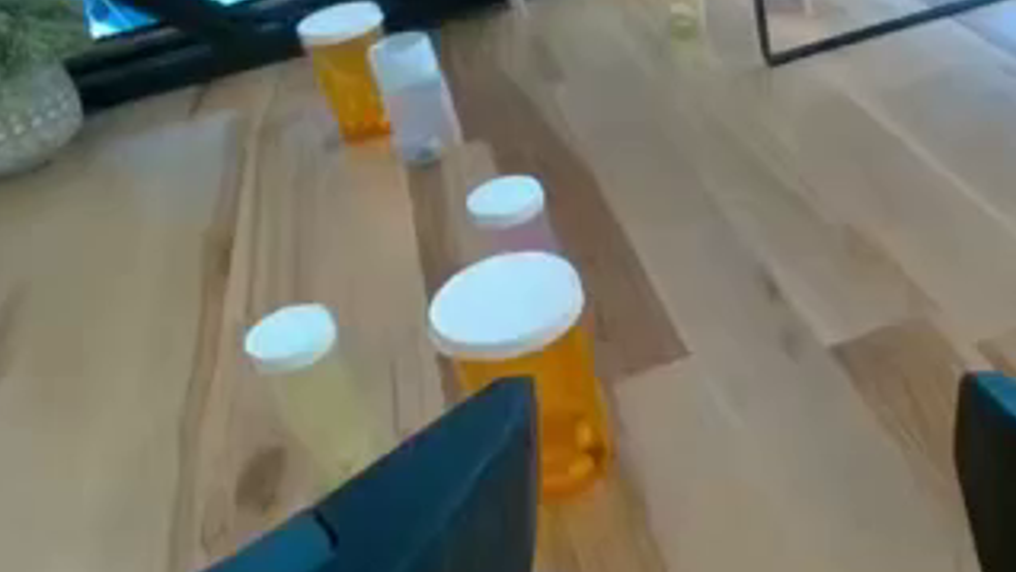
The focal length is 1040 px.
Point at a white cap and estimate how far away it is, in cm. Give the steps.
Position in the image: (506, 305)
Endpoints: (432, 325), (581, 288)
Size in the image = √((581 − 432)² + (325 − 288)²) = 154 px
Actual size ≈ 4.4 cm
Distance = focal length × actual size / size in the image = 1040 × 4.4 / 154 = 29.7 cm
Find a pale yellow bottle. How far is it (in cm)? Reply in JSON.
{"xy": [295, 337], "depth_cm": 31.1}
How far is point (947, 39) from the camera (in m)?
0.554
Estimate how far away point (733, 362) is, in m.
0.361
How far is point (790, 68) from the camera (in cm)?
55.7
